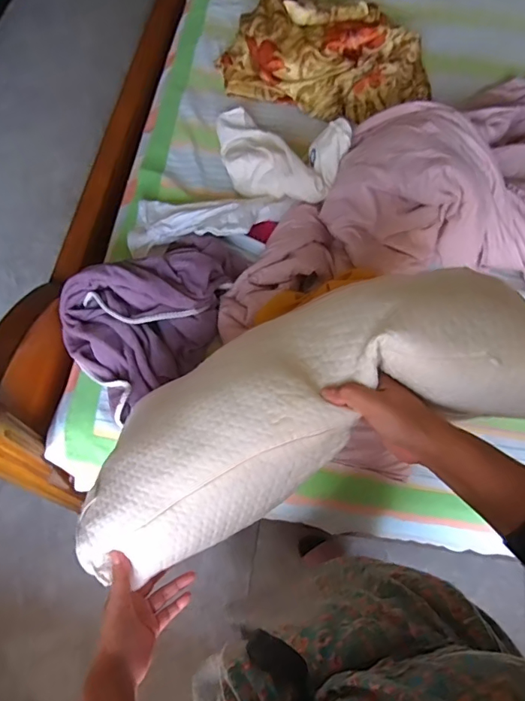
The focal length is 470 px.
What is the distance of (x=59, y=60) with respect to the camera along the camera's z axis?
7.267 feet

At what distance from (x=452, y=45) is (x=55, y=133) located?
1492mm

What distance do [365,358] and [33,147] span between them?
1998 mm

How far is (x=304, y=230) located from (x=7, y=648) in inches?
51.98

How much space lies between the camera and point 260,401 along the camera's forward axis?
0.47 m

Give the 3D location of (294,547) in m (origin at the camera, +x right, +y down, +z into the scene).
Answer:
(0.093, 0.569, 1.297)

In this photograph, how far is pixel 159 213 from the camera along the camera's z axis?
103.2 centimetres

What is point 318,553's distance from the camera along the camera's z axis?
50.88 inches

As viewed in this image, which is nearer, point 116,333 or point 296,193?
point 116,333

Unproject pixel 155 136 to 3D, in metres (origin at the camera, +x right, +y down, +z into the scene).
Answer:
(-0.261, -0.514, 1.193)

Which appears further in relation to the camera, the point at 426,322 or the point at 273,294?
the point at 273,294

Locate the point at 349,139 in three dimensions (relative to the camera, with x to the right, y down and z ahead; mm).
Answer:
(170, -408, 968)

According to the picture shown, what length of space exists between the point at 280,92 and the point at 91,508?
110.4cm

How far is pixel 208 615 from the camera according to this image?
48.94 inches

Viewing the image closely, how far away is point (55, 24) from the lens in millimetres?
2347

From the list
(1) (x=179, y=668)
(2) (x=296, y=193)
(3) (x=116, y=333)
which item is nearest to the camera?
(3) (x=116, y=333)

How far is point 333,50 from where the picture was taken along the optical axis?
1.21 meters

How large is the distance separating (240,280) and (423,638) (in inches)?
27.09

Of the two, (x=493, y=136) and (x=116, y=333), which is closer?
(x=116, y=333)

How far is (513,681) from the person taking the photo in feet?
0.86

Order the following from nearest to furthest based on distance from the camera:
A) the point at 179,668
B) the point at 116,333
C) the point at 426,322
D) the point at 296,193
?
the point at 426,322 < the point at 116,333 < the point at 296,193 < the point at 179,668

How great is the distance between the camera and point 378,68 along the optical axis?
1294 mm

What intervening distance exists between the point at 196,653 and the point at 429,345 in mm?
1177
